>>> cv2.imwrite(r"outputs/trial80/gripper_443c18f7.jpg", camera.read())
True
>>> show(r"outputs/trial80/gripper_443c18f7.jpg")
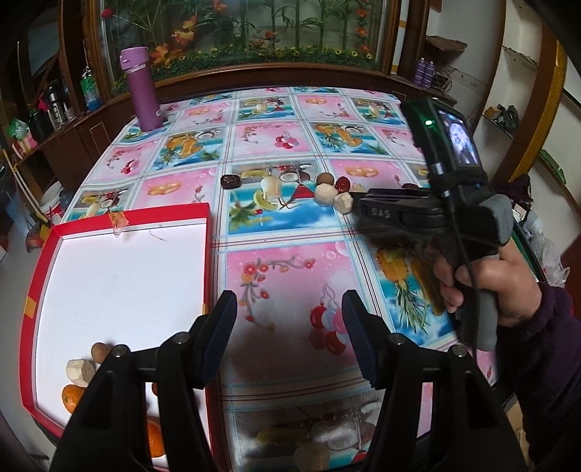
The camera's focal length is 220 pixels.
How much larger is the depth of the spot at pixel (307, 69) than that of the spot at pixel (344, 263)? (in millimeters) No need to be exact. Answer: 773
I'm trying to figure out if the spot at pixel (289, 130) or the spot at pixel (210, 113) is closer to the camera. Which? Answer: spot at pixel (289, 130)
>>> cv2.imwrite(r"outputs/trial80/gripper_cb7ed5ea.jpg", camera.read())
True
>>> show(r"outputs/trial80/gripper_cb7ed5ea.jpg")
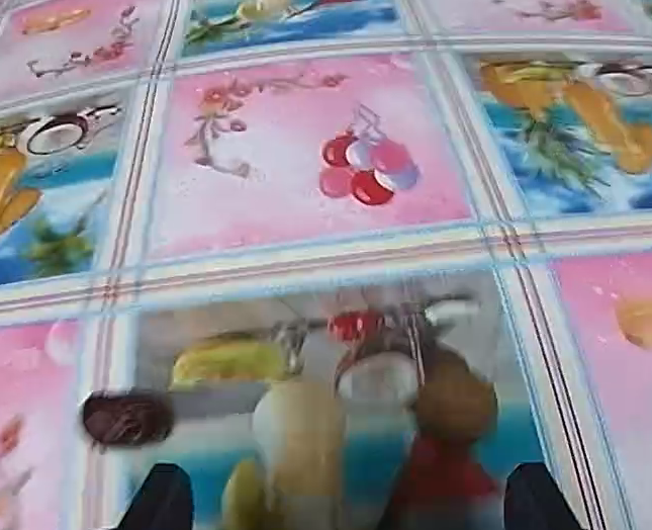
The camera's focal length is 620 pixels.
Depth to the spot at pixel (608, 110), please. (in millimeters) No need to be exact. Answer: 271
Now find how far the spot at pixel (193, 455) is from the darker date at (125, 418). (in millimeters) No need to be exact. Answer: 23
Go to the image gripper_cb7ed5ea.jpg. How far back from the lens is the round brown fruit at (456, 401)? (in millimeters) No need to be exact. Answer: 180
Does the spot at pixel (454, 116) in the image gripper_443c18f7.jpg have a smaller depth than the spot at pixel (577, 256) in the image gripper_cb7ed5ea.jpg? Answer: yep
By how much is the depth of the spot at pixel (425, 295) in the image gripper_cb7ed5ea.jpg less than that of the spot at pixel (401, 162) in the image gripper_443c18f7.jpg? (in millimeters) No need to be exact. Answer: 131
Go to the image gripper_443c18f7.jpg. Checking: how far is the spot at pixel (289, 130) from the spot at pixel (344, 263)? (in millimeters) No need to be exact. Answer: 281
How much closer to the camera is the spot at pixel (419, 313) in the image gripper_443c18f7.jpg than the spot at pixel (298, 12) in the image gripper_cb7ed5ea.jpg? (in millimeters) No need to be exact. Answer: 165
